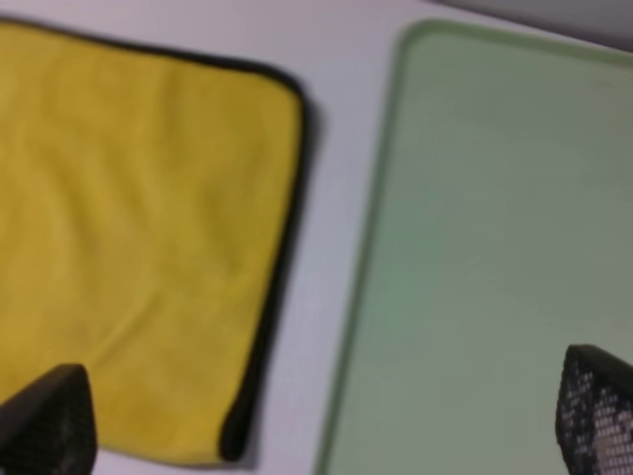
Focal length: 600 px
Please tell me the depth of the spot at pixel x=478, y=93 as seen from the camera.
a) 45.8 centimeters b) 17.7 centimeters c) 28.4 centimeters
a)

Going by depth from the camera, is the spot at pixel x=249, y=141 the nearer one relative to the spot at pixel x=439, y=447?
a) Yes b) No
b)

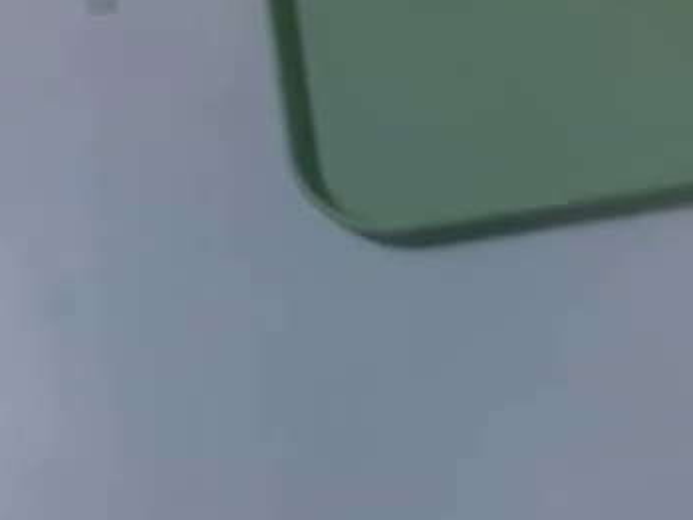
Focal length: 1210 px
Please tell me the depth of the spot at pixel x=316, y=477 as seen from the camera.
a) 62.9 centimeters b) 39.0 centimeters
b)

